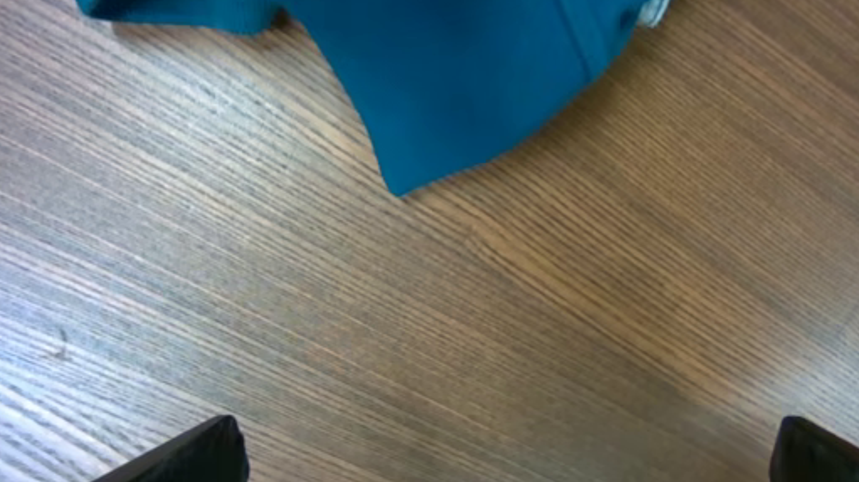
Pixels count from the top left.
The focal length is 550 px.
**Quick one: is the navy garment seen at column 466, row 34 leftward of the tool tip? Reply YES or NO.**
YES

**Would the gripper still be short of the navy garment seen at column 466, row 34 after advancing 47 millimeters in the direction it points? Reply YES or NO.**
YES

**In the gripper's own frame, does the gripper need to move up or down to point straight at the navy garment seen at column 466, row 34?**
up

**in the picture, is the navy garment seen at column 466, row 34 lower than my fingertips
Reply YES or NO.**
NO

